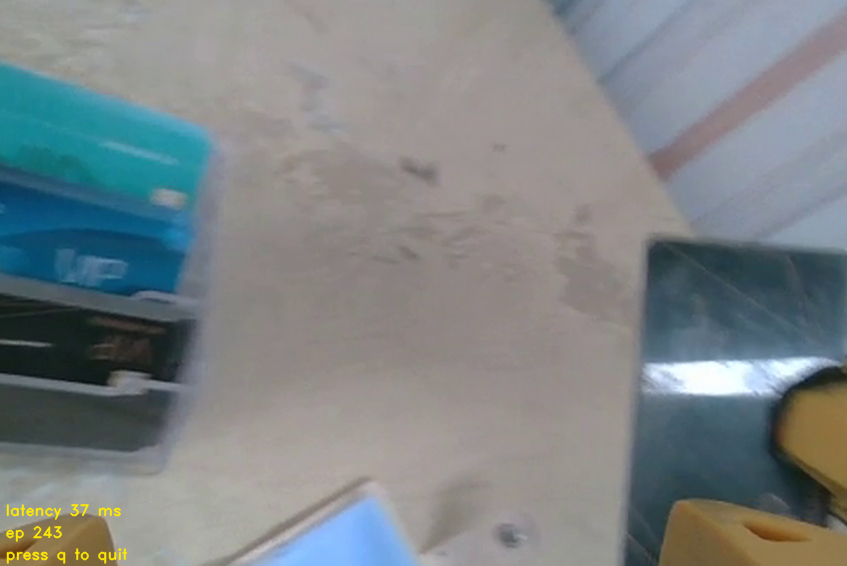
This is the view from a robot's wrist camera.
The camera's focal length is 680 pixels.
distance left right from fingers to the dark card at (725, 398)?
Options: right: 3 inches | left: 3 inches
right: 3 inches
